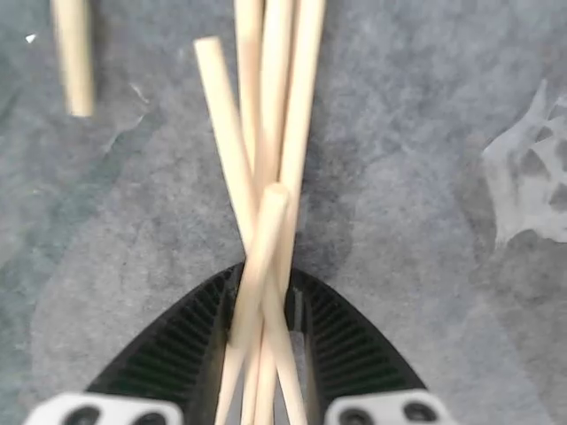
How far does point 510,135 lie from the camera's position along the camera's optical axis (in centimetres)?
9.6

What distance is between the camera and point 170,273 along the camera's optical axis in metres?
0.122

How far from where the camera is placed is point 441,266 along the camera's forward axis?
0.384ft

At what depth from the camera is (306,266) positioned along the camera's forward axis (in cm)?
11.7

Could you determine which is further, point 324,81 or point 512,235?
point 512,235

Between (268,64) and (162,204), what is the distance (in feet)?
0.161

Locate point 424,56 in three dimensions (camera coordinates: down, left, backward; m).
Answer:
(-0.033, -0.031, -0.087)

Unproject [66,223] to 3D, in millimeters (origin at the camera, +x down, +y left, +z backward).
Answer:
(5, 60, -115)

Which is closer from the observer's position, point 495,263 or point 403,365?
point 403,365

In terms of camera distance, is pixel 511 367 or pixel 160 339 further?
pixel 511 367

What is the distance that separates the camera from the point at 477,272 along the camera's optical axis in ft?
0.386

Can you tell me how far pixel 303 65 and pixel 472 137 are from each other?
0.147 ft

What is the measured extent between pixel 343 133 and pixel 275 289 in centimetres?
4.6

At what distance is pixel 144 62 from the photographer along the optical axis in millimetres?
91

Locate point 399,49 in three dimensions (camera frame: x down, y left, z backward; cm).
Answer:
(-3.4, -2.6, -8.6)

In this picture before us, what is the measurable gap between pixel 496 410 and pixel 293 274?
0.342 ft

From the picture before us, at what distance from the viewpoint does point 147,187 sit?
4.23 inches

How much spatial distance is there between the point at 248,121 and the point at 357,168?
1.19 inches

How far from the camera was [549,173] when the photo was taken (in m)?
0.101

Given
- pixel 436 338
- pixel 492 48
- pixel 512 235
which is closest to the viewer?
pixel 492 48

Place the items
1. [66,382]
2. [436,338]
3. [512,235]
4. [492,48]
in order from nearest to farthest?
[492,48] < [512,235] < [436,338] < [66,382]

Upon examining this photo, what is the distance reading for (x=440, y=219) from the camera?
0.109 m
